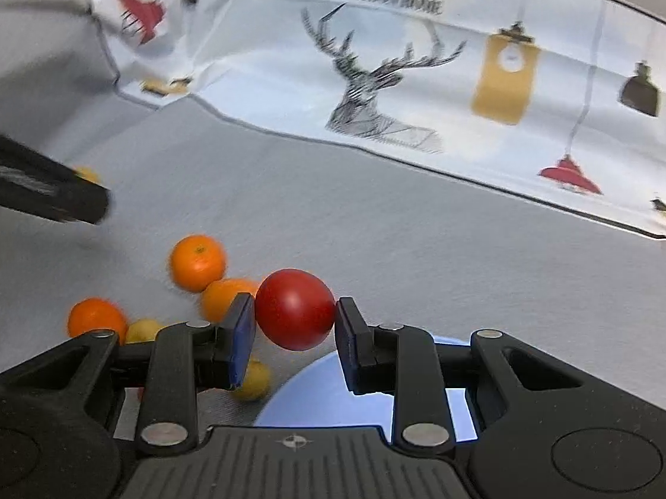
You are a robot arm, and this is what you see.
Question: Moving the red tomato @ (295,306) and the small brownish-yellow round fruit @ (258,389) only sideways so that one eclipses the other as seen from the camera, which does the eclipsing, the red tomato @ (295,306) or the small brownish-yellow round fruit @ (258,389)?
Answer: The red tomato

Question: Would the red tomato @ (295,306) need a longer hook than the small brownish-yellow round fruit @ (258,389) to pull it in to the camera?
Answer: No

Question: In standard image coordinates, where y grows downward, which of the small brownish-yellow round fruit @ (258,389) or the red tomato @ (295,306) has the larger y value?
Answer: The small brownish-yellow round fruit

